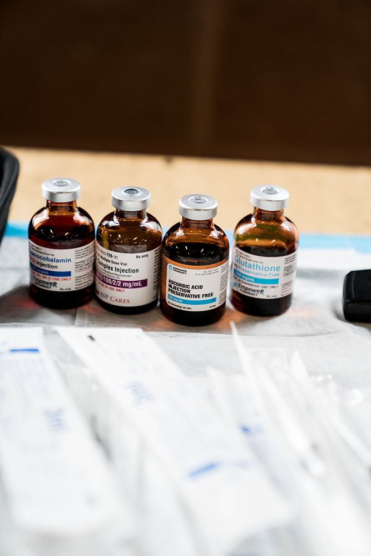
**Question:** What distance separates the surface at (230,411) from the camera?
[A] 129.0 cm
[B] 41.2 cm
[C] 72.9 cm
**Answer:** B

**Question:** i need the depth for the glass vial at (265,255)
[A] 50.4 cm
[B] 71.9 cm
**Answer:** A

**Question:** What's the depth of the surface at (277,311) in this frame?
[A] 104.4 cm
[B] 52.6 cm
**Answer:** B

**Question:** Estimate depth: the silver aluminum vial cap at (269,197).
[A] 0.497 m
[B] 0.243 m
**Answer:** A

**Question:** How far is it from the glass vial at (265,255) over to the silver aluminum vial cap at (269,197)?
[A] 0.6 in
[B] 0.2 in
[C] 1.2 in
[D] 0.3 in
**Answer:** C

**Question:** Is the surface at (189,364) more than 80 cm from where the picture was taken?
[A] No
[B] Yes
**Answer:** A

